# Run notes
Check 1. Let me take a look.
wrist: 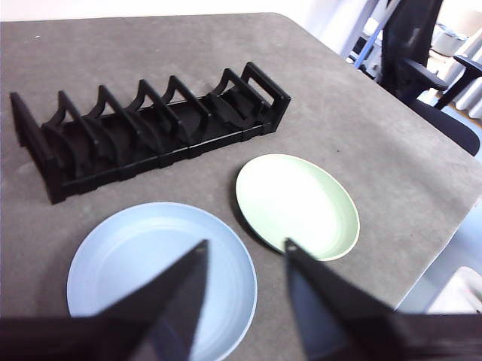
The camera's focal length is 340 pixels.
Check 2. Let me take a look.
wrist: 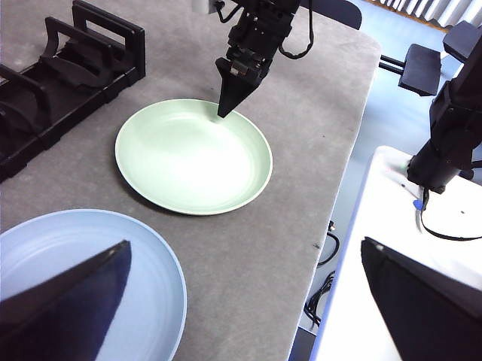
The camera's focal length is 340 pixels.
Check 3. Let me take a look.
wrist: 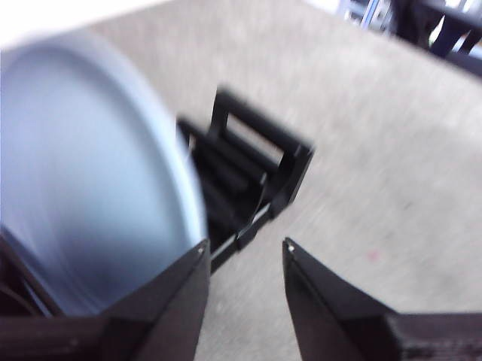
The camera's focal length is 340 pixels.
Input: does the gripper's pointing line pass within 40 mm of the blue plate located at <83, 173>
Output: no
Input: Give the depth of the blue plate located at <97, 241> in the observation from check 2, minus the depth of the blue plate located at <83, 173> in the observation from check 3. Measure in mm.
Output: 141 mm
